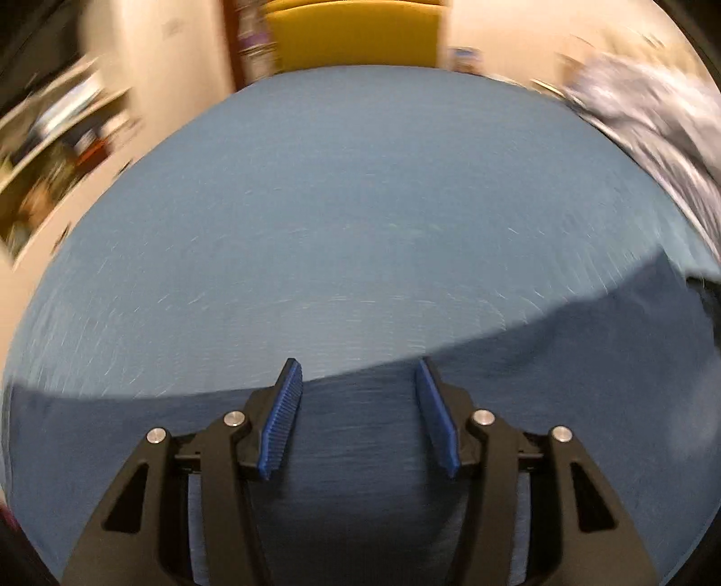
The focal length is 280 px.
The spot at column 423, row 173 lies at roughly 24.6 cm from the camera.
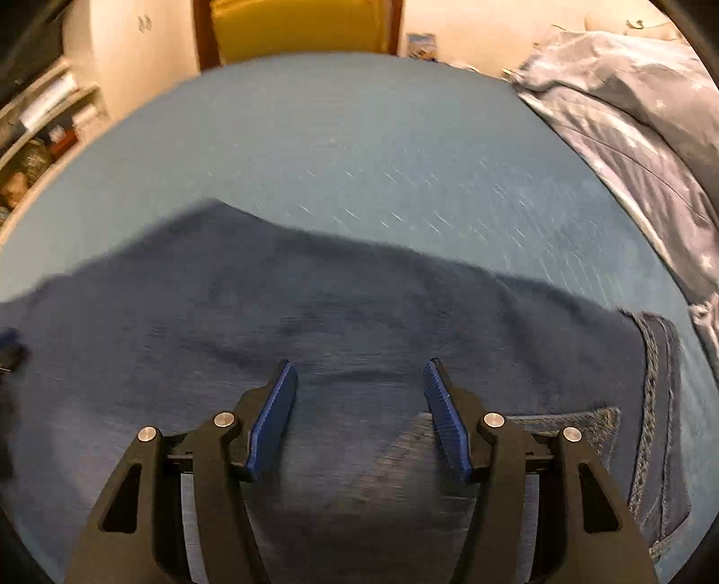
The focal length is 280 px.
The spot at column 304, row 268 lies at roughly 14.2 cm from the camera.
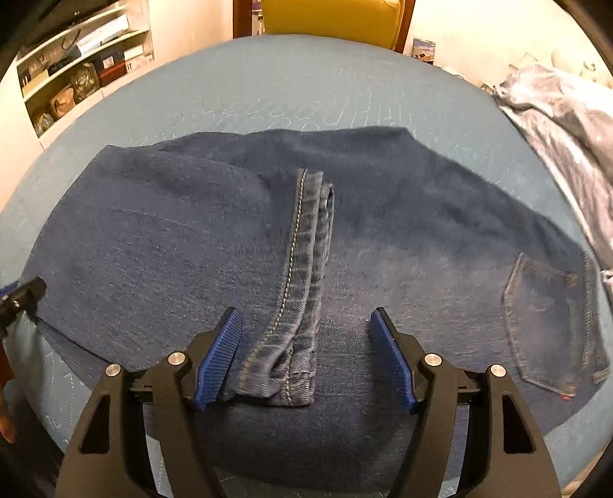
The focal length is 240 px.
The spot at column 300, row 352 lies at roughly 10.9 cm from the camera.
